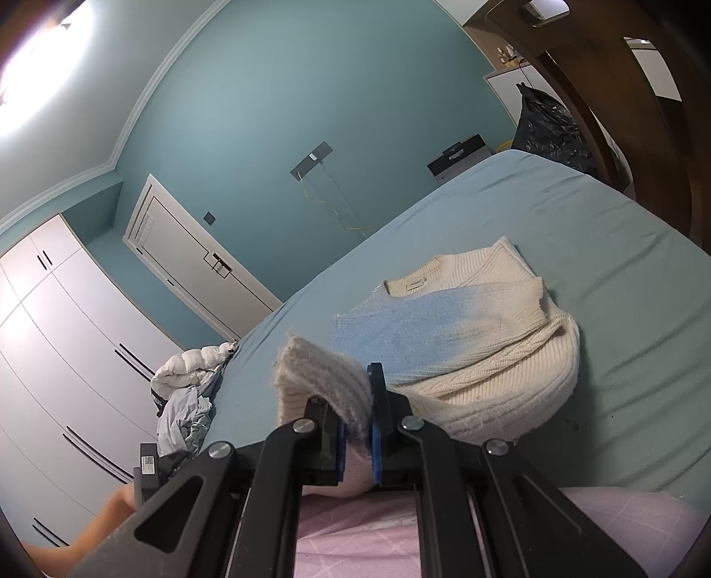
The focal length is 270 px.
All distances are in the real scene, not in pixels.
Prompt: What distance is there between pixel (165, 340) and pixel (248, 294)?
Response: around 847 millimetres

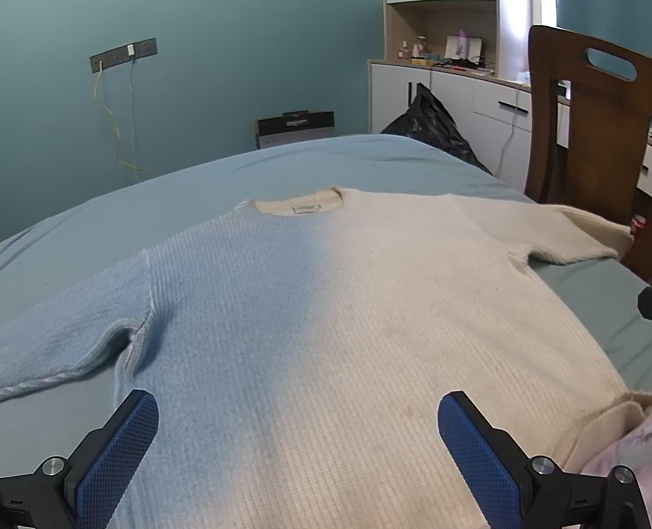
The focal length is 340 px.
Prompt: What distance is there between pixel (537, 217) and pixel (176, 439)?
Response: around 707 millimetres

